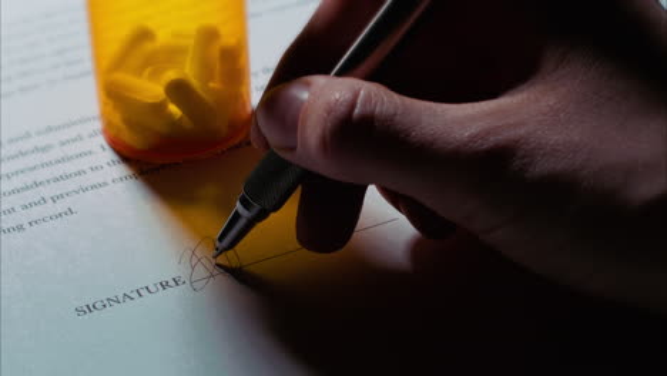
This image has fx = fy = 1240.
Give me the width of the pen barrel at (272,181), please.
Answer: around 1.1 cm
Judging from the image, how far is the white capsule at (140,103) from the pen barrel at (272,181)?
Answer: around 5.5 cm
Estimate the actual length of the white capsule at (140,103).
Answer: around 2.1 cm
